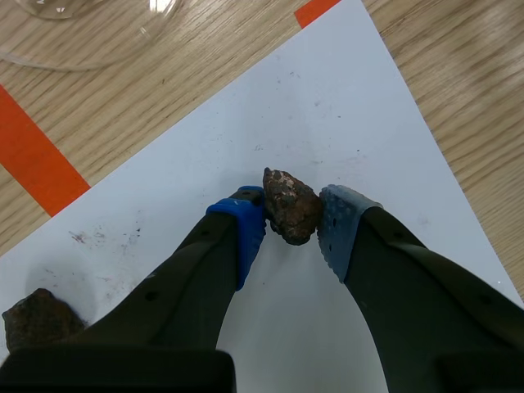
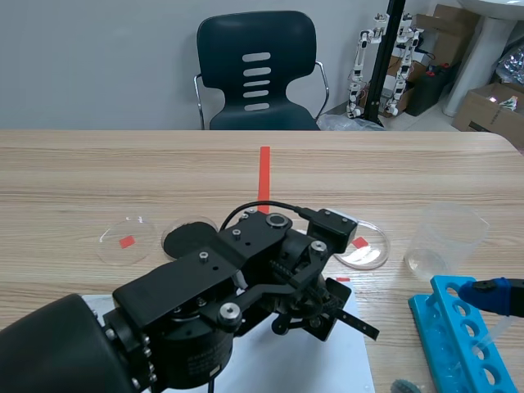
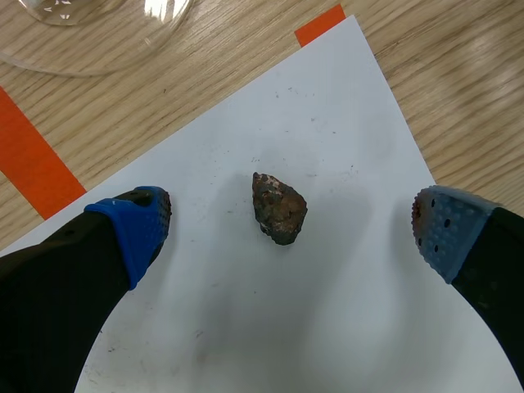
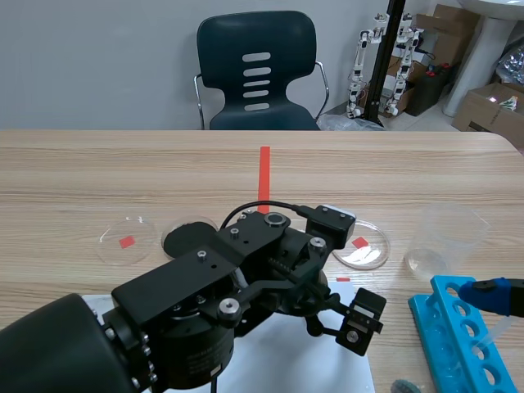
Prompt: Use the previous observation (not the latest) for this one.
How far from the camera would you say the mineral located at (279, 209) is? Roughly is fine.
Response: 5 inches

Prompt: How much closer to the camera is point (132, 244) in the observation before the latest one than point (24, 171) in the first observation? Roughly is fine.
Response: 1 inch

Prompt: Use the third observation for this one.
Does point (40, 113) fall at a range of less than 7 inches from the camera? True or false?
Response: true

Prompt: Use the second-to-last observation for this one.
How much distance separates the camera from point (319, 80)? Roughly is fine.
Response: 5 inches

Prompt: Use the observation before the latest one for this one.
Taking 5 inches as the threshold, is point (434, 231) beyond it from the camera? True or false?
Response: false

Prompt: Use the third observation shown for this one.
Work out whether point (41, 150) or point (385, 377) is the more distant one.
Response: point (385, 377)

